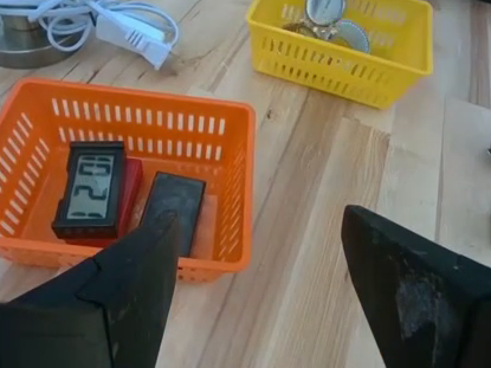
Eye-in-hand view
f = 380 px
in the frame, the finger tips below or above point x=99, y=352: Above.
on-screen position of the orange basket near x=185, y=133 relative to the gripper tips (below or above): Above.
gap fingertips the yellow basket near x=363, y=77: 248 mm.
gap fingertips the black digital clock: 145 mm.
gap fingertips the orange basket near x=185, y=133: 167 mm.
